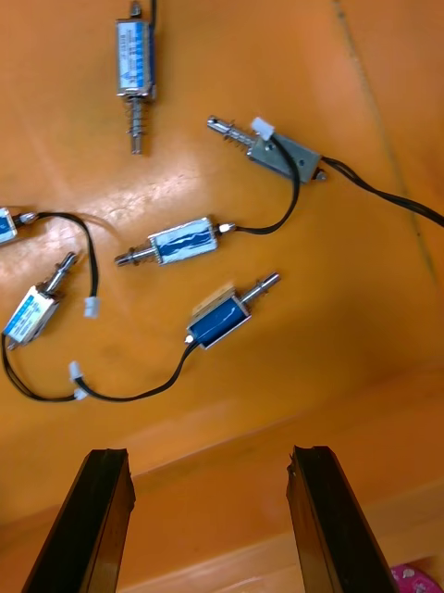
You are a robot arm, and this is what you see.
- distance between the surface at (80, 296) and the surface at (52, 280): 0.017 metres
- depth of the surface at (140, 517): 0.195 metres
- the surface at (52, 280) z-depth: 0.181 metres
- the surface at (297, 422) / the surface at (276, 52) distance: 0.186 metres
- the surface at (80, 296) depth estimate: 0.192 metres
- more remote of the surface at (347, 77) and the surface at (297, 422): The surface at (297, 422)
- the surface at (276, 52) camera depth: 0.163 metres
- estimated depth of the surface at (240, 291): 0.188 metres
